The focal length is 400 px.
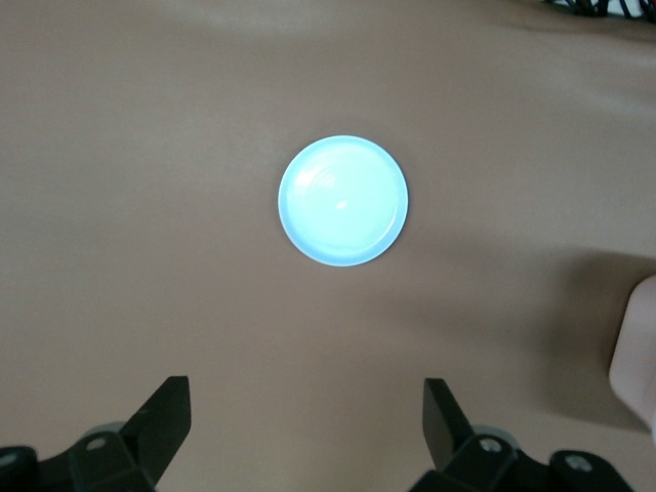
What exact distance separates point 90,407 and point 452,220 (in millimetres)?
664

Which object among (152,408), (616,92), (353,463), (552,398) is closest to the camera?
(152,408)

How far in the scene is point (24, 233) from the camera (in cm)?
63.6

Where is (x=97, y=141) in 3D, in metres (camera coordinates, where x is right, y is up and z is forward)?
(-0.360, 0.167, 0.608)

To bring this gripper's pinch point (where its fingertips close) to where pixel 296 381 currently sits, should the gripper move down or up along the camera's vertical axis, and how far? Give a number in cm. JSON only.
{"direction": "down", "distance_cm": 14.5}

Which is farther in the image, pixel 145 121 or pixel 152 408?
pixel 145 121

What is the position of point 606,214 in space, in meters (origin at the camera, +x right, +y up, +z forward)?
(0.390, 0.051, 0.558)

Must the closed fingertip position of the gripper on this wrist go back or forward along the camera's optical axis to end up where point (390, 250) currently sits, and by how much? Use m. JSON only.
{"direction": "forward", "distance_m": 0.426}

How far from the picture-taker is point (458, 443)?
113 mm

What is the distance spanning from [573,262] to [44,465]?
632 mm

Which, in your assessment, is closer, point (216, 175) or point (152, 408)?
point (152, 408)

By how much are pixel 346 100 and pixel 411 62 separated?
0.104 meters

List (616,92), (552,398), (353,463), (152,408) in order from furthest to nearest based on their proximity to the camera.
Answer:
(353,463) → (552,398) → (616,92) → (152,408)

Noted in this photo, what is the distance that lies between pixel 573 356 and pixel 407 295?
0.859 ft

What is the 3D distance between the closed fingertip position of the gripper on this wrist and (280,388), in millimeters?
497

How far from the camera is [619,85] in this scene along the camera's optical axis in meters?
0.537

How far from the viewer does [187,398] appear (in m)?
0.152

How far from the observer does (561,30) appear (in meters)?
0.536

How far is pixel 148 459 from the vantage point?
11.9 cm

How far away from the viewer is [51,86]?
604 millimetres

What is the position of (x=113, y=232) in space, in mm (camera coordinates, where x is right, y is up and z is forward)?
(-344, 29, 623)

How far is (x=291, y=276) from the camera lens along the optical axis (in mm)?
607

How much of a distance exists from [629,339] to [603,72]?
36.7 cm

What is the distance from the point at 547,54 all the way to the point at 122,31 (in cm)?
61.3

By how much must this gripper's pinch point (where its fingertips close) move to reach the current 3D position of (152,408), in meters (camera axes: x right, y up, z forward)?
(-0.046, 0.012, -0.040)

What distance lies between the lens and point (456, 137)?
564 millimetres
